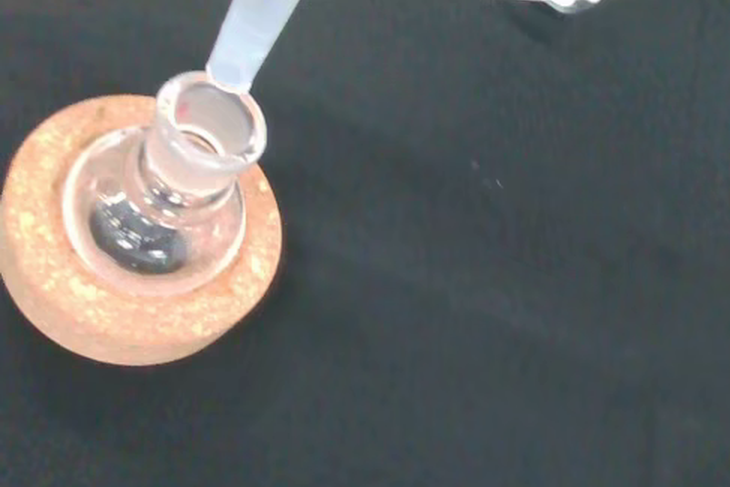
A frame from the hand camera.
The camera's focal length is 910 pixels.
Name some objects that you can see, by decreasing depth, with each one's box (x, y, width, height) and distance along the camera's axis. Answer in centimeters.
1. cork ring stand: [0, 96, 282, 270], 25.1 cm
2. clear glass flask: [63, 72, 204, 223], 24.8 cm

